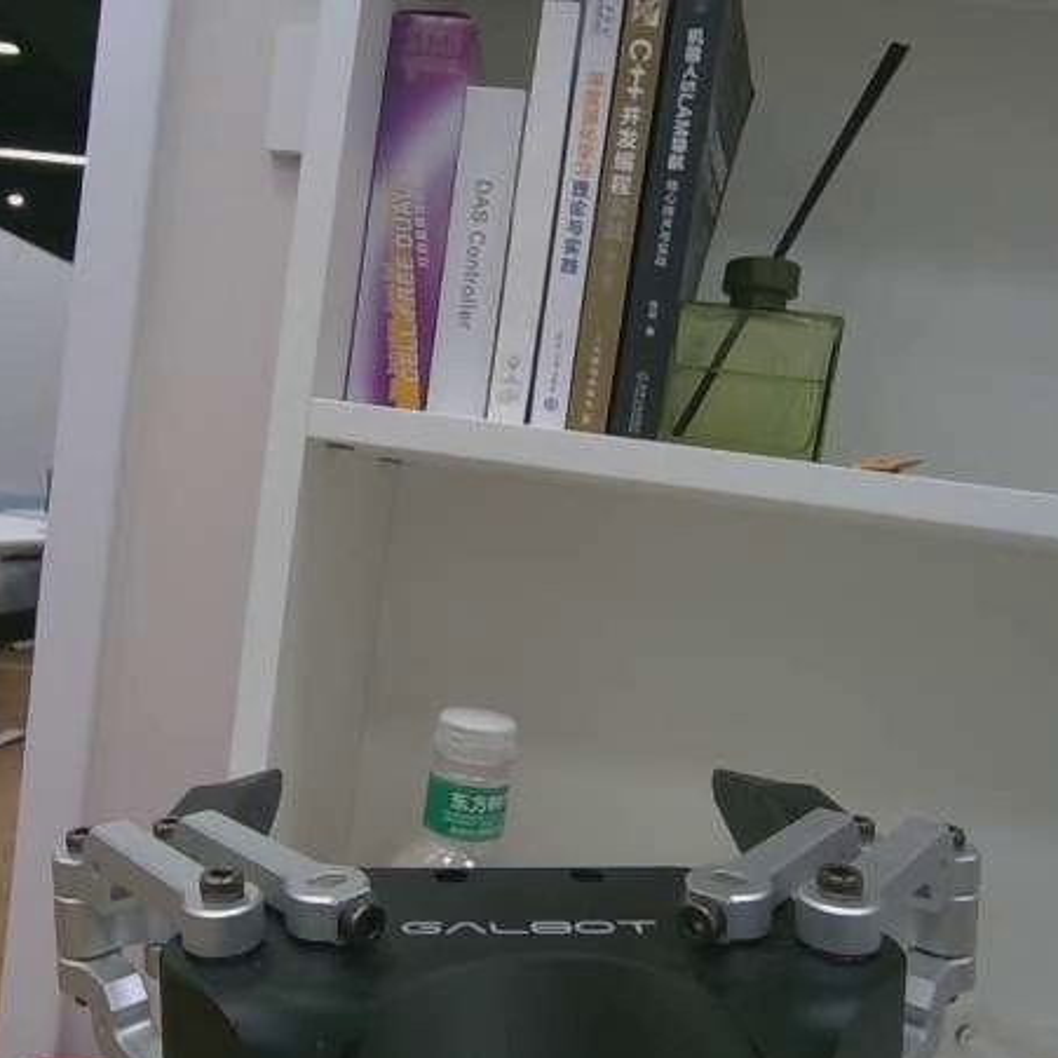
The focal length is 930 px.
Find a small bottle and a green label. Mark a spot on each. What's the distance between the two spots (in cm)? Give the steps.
Small bottle: pixel (472, 740), depth ≈ 44.0 cm
Green label: pixel (460, 810), depth ≈ 44.0 cm
Offset in the image plane ≈ 3.4 cm
Depth offset = 44.0 - 44.0 = 0.0 cm
Total distance = √(offset in the image plane² + depth offset²) = √(3.4² + 0.0²) = 3.4 cm
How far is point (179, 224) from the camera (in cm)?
67.1
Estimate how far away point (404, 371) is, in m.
0.47
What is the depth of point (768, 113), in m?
0.61
